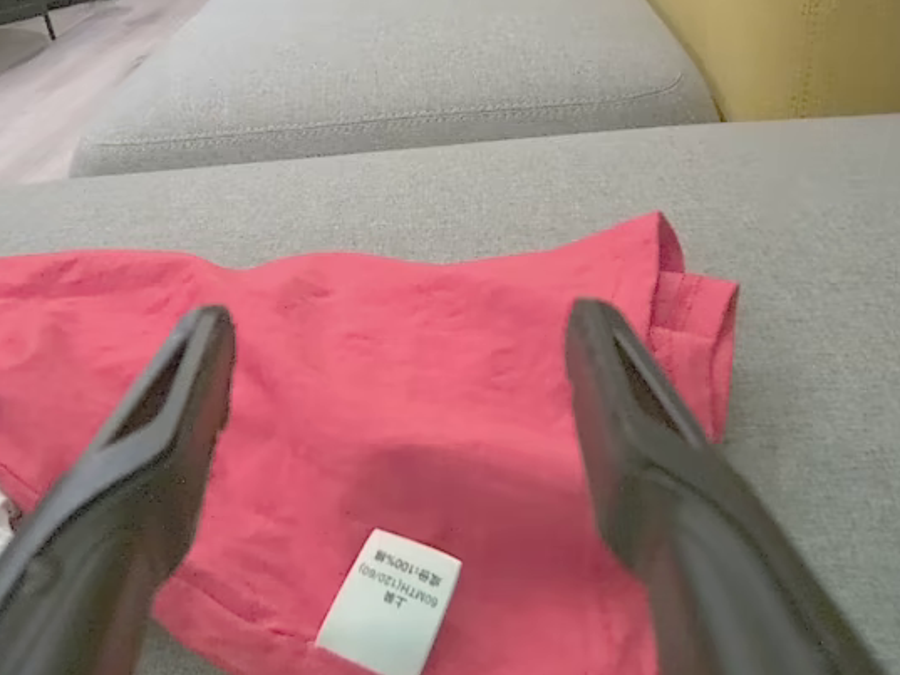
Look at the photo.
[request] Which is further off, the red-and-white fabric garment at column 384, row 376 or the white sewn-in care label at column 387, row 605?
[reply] The red-and-white fabric garment
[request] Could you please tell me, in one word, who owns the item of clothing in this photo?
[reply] Unknown
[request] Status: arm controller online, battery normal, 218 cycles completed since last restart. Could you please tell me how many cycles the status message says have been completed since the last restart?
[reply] The status message says 218 cycles have been completed.
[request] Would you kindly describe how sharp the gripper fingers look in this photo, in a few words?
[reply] Blurry and out of focus
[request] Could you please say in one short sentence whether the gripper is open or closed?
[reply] The gripper is open, with its two fingers spread apart.
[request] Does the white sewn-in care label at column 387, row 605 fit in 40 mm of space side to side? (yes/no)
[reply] Yes
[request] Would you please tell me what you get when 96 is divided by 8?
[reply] Dividing 96 by 8 gives 12.
